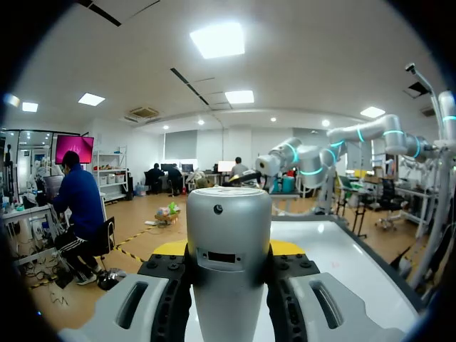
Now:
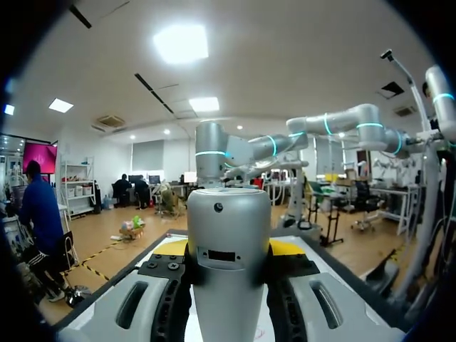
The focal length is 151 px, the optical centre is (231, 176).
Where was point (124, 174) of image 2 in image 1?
[156, 163]
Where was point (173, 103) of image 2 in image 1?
[208, 95]
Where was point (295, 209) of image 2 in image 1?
[325, 202]
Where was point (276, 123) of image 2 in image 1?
[309, 116]
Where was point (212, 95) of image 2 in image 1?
[247, 88]
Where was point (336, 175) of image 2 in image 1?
[365, 171]
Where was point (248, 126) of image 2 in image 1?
[281, 118]
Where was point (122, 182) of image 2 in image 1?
[154, 170]
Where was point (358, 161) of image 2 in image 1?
[386, 159]
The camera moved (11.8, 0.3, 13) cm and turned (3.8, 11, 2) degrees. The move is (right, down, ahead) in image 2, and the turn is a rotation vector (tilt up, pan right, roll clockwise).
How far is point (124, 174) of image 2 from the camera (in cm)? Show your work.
In image 1: (156, 163)
Lens distortion: too large to triangulate
Depth by eye ≈ 449.6 cm
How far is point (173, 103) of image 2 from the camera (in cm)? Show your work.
In image 1: (208, 95)
Lens distortion: too large to triangulate
Depth by eye ≈ 286.7 cm
